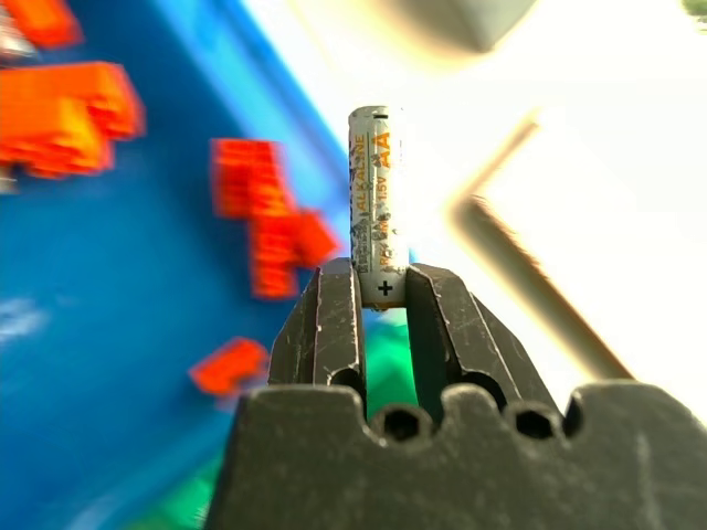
What is the distance between the camera and the point at (613, 353)? Use a full sentence.
The camera is separated from the point at (613, 353) by 0.275 m.
Work out how far the point at (162, 384) is from the camera's viewpoint. Use a full sentence.
The point at (162, 384) lies at roughly 0.201 m from the camera.
From this vantage point, how far off is the point at (687, 391)? Use a full sentence.
The depth of the point at (687, 391) is 0.284 m.
please estimate depth for the point at (135, 420)
Use a full sentence.
The point at (135, 420) has a depth from the camera of 0.194 m.
Please verify whether the lens is less than 0.5 m from the point at (199, 326). Write 1 for yes and 0 for no.
1
Quick sanity check: the point at (295, 225) more than 0.3 m out from the camera? Write 1 for yes and 0 for no.
0
